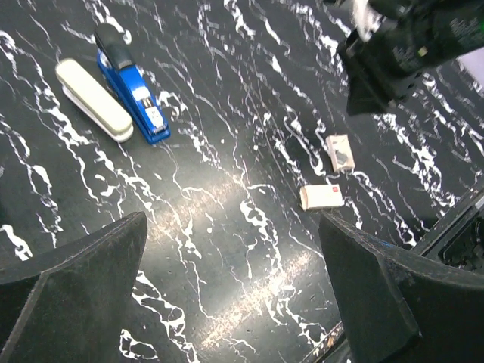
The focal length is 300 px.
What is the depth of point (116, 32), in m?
0.36
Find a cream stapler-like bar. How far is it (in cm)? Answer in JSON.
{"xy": [81, 88], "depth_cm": 33.9}
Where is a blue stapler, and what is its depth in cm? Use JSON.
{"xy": [116, 63], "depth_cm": 35.5}
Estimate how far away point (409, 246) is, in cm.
44.5
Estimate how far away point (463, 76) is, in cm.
59.5
